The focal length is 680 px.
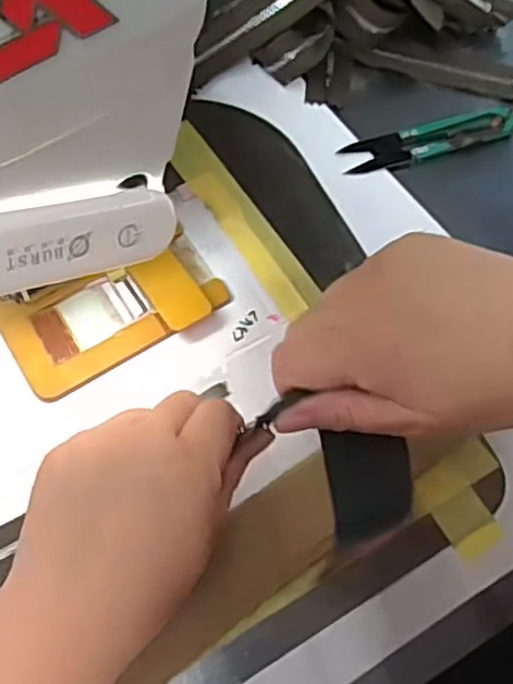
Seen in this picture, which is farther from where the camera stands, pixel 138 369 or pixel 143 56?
pixel 138 369

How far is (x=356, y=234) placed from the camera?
0.389 m

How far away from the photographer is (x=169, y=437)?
10.07 inches

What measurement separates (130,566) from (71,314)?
16.7 cm

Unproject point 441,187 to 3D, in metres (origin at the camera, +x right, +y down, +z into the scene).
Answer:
(0.104, -0.087, 0.408)

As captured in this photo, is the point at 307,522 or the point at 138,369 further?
the point at 138,369

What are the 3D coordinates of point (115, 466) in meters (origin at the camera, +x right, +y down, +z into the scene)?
(-0.052, 0.047, 0.248)

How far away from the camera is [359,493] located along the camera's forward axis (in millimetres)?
275

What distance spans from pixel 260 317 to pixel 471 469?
5.10 inches

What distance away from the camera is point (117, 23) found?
7.44 inches

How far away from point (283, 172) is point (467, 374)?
0.196 m

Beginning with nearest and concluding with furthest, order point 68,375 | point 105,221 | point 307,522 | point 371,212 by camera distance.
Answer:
point 105,221 → point 307,522 → point 68,375 → point 371,212

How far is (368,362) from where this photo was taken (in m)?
0.252

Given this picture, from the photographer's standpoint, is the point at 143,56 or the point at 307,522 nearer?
the point at 143,56

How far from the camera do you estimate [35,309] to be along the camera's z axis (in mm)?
355

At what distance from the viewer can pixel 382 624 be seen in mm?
318

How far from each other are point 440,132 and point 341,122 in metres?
0.057

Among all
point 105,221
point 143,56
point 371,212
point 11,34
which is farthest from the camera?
point 371,212

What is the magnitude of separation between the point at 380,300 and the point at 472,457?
0.422ft

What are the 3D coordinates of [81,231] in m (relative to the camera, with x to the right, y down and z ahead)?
(-0.063, -0.040, 0.244)

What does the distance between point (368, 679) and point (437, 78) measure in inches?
13.71

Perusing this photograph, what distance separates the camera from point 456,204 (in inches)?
15.84

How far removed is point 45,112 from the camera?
8.01 inches
